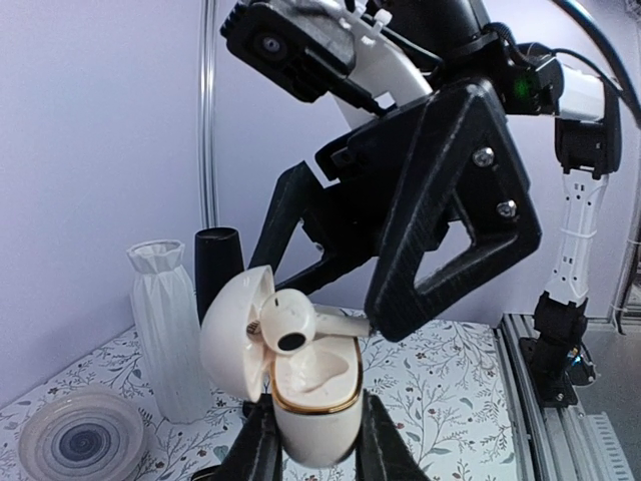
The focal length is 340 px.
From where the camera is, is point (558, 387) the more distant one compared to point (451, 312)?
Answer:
Nope
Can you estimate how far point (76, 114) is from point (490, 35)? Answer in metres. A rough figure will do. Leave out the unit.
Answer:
0.61
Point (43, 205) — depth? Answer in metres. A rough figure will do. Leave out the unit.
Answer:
0.43
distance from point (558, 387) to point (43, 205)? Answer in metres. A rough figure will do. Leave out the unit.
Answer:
0.87
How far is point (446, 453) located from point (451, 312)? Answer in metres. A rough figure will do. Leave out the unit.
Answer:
0.43
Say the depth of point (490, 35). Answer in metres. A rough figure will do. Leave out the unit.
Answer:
0.13
